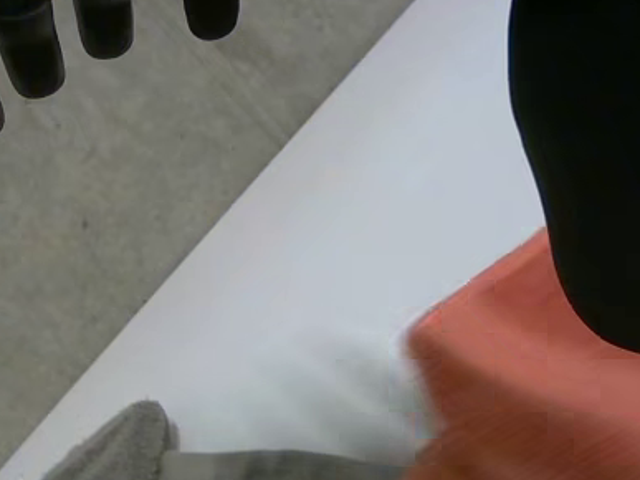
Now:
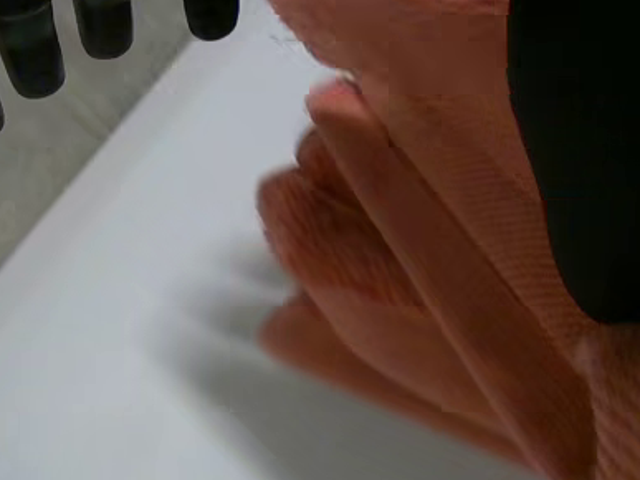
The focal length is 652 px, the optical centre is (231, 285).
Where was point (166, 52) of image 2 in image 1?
[343, 64]
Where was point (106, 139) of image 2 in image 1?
[285, 144]
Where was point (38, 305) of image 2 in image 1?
[264, 289]
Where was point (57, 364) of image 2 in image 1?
[315, 338]
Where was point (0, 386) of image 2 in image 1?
[246, 356]
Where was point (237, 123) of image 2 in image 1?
[468, 134]
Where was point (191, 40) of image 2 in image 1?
[366, 54]
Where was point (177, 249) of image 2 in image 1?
[432, 243]
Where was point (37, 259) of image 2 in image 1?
[238, 249]
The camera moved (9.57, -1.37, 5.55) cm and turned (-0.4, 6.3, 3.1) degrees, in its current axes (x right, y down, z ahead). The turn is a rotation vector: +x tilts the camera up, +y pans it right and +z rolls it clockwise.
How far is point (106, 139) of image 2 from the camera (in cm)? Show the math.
Same point in image 1: (285, 144)
Lens distortion: small
Without the rotation = (285, 144) rotated by (0.4, -6.3, -3.1) degrees = (205, 139)
Shift in x = 205 - 106 = 99 px
Pixels from centre = 205 - 231 = -26 px
Depth = (focal length * move right - pixels from centre * move ahead) / shift = (652 * 9.57 - (-26) * 5.55) / 99 = (6239.64 - (-144.3)) / 99 = 6383.94 / 99 = 64.5 cm
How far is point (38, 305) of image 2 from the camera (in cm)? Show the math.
Same point in image 1: (264, 289)
Lens distortion: small
Without the rotation = (264, 289) rotated by (0.4, -6.3, -3.1) degrees = (192, 285)
Shift in x = 192 - 38 = 154 px
Pixels from centre = 192 - 231 = -39 px
Depth = (focal length * move right - pixels from centre * move ahead) / shift = (652 * 9.57 - (-39) * 5.55) / 154 = (6239.64 - (-216.45)) / 154 = 6456.09 / 154 = 41.9 cm
